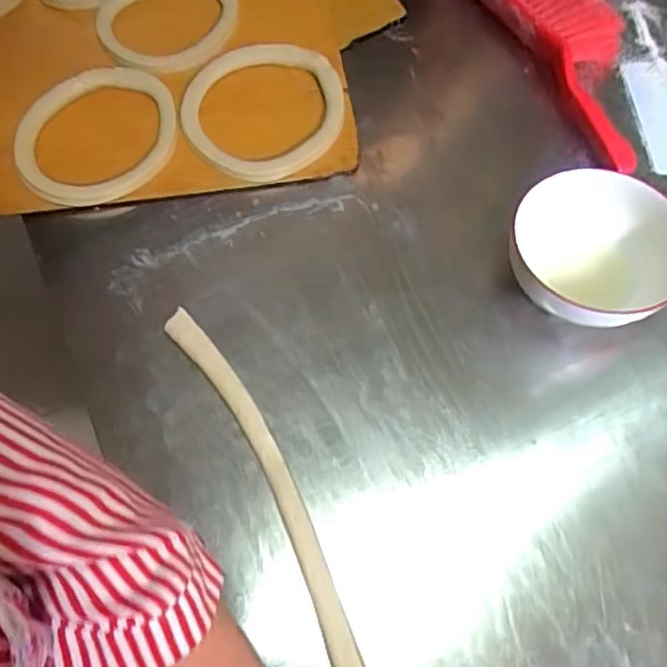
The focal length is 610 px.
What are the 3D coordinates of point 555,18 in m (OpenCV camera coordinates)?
(0.255, -0.364, 0.703)

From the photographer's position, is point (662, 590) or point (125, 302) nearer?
point (662, 590)

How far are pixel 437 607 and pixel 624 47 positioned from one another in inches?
24.86

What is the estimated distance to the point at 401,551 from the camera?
49.0 cm

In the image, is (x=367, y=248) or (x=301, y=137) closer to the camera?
(x=367, y=248)

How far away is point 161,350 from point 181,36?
505 millimetres

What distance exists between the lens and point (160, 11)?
30.80 inches

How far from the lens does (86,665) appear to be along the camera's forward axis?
0.289 metres

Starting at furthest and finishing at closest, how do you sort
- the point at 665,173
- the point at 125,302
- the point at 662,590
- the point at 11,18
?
the point at 11,18, the point at 665,173, the point at 125,302, the point at 662,590

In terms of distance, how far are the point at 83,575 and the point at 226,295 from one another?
352 millimetres

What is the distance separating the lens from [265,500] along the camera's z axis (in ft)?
1.607

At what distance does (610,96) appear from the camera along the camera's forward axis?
72.3cm

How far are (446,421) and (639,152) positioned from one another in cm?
36.3

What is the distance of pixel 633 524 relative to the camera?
49.8 cm

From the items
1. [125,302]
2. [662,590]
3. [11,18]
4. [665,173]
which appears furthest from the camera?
[11,18]

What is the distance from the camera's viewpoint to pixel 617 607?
473 mm

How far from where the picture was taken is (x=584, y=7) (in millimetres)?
700

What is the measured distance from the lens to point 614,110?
2.340 ft

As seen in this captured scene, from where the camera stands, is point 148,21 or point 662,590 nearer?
point 662,590

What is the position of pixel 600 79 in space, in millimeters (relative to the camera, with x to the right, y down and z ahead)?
(311, -299, 726)

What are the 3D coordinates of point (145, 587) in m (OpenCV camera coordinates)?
(-0.086, 0.115, 0.284)

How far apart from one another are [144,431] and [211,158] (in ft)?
0.994

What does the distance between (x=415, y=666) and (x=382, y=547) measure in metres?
0.079
